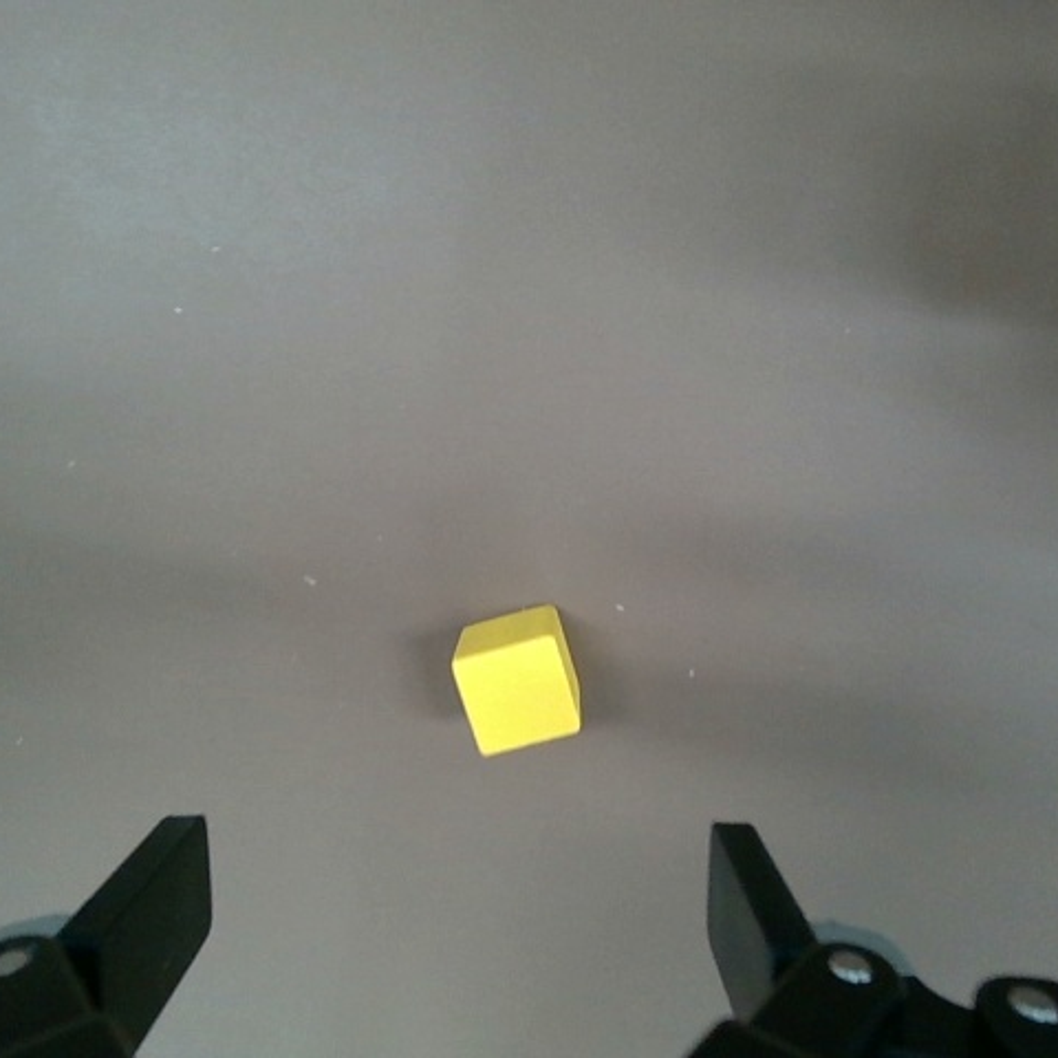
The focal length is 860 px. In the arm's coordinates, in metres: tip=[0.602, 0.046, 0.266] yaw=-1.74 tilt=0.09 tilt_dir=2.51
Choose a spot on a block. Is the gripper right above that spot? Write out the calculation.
Block: at (519, 679)
Spot straight below the gripper: (517, 549)
Error right in the picture ≈ 0.002 m
Error up in the picture ≈ -0.050 m
Picture right, in the arm's axes = (cos(yaw), sin(yaw)) = (cos(-1.74), sin(-1.74)) = (-0.168, -0.986)
Picture up, in the arm's axes = (-sin(yaw), cos(yaw)) = (0.986, -0.168)
Move = error right × picture right + error up × picture up = 0.002 × (-0.168, -0.986) + (-0.050) × (0.986, -0.168) = (-0.050, 0.006) m
Goal = tip + move = (0.602, 0.046) + (-0.050, 0.006) = (0.552, 0.052) m
Distance to move = √((-0.050)² + 0.006²) = 0.050 m
Lined up (within 0.02 m)? 0.050 ≥ 0.02, so no
